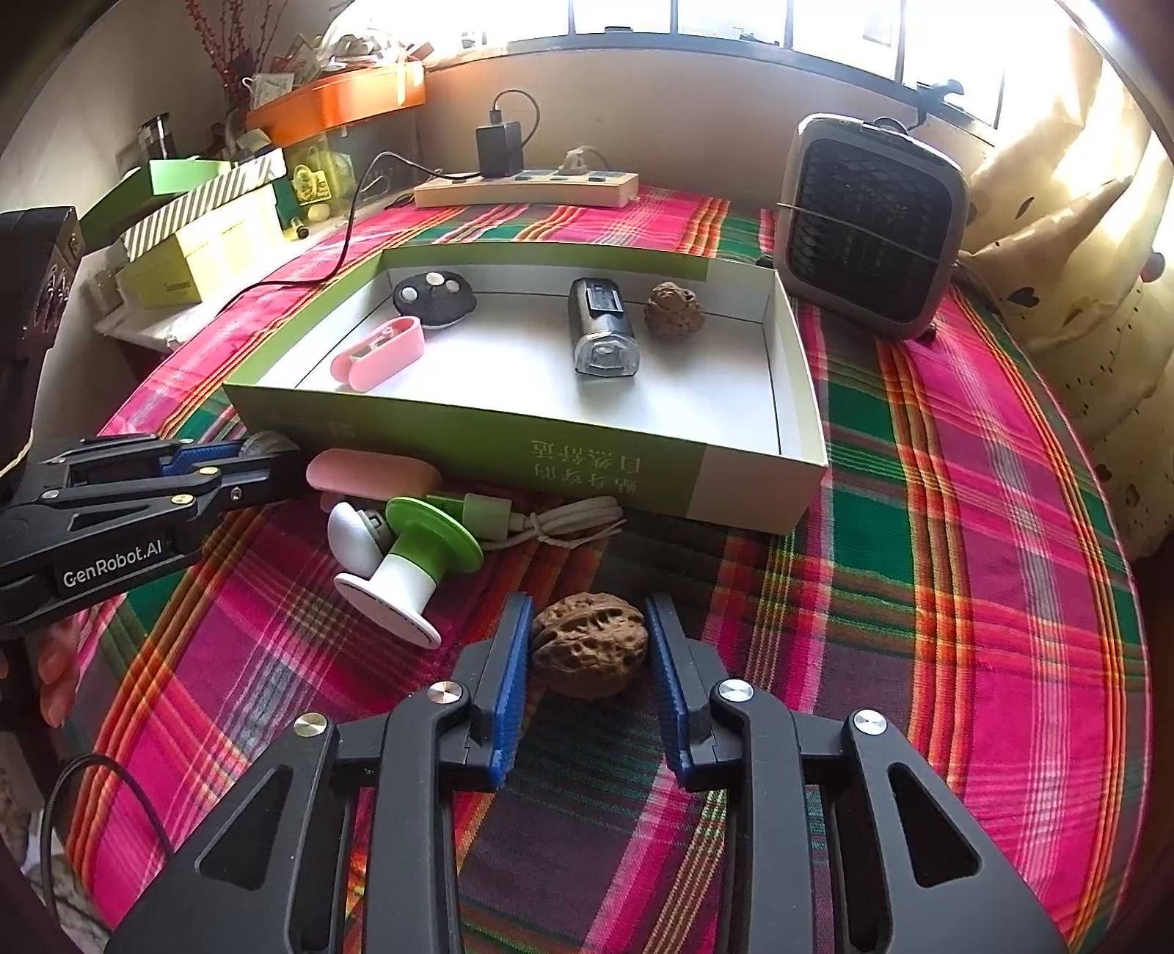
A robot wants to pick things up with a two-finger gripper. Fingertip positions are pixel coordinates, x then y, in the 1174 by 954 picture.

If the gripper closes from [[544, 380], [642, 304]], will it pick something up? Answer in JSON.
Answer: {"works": false, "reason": "blocked"}

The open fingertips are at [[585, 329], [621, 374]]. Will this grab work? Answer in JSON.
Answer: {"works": false, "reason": "finger_hits_object"}

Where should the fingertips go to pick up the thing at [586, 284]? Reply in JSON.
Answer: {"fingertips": [[566, 304], [609, 381]]}

